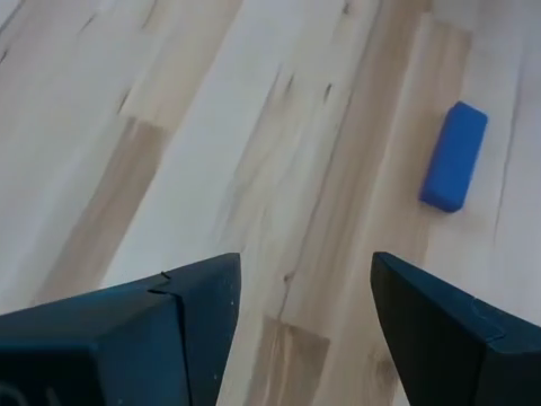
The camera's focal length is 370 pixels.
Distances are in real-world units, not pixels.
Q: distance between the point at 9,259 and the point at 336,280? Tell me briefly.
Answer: Approximately 18.3 centimetres.
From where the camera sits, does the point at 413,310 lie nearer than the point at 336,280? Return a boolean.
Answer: true
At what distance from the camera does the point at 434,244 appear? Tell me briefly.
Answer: Roughly 23.4 centimetres from the viewpoint.
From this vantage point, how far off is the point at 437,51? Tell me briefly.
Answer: It's 28.2 centimetres away.
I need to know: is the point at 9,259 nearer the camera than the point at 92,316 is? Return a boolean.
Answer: false
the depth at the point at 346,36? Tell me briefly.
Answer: 27.4 centimetres, roughly.
